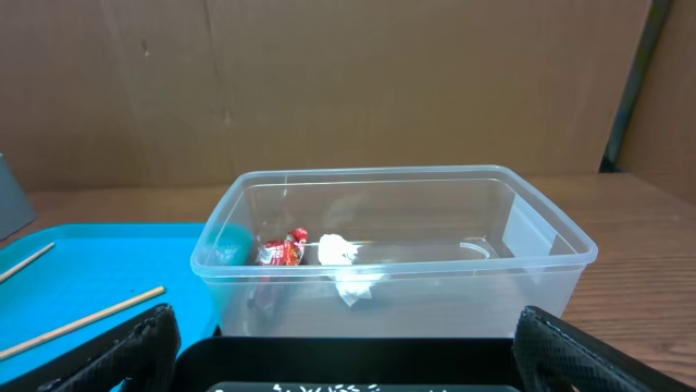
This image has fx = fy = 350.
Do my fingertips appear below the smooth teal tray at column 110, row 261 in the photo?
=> yes
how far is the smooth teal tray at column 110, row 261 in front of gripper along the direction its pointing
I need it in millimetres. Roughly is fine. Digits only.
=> 278
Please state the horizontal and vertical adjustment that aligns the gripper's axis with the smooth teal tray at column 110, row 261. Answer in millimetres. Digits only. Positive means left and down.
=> [286, 179]
